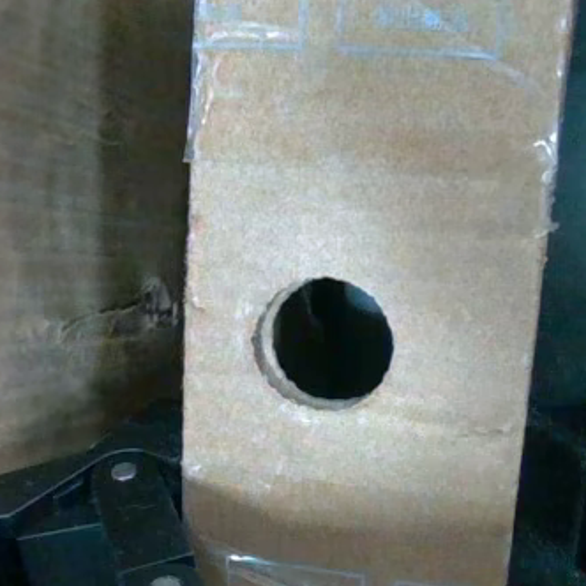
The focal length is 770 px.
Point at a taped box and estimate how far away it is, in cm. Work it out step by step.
Pixel: (382, 37)
Endpoints: (187, 301), (536, 320)
Size in the image = √((536 − 187)² + (320 − 301)²) = 350 px
Real size ≈ 5.1 cm
Depth = focal length × real size ÷ size in the image = 770 × 5.1 ÷ 350 = 11.2 cm
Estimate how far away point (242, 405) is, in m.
0.117
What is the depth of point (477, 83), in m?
0.104
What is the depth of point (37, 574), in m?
0.115
